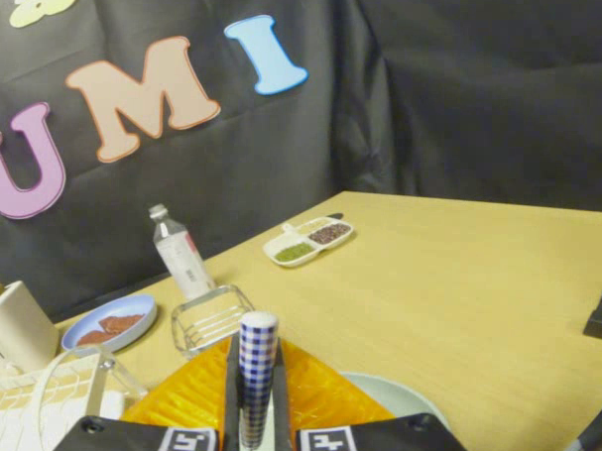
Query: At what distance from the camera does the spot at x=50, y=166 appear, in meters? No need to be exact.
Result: ~0.64 m
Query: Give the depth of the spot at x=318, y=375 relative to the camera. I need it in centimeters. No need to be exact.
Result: ~11 cm
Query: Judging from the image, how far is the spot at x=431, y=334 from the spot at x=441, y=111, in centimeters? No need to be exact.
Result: ~89 cm
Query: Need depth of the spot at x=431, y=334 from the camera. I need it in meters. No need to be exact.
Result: ~0.28 m
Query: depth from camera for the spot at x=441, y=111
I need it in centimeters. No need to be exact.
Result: ~92 cm
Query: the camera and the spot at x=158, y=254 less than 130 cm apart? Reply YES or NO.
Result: YES
